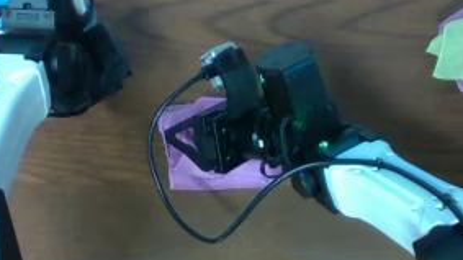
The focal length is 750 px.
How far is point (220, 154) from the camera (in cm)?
80.5
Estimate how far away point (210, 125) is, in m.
0.792
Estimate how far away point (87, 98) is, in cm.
83.8
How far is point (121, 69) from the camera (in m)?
0.822
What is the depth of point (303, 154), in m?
0.713
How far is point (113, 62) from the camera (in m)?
0.823
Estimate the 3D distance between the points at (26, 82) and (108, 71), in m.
0.214
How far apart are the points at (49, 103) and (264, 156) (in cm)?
23.7
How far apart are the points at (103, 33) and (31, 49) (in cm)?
18.5
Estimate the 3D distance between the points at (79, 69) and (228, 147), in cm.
17.6
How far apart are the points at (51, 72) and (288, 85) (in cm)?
21.7
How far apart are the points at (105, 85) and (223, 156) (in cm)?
15.5
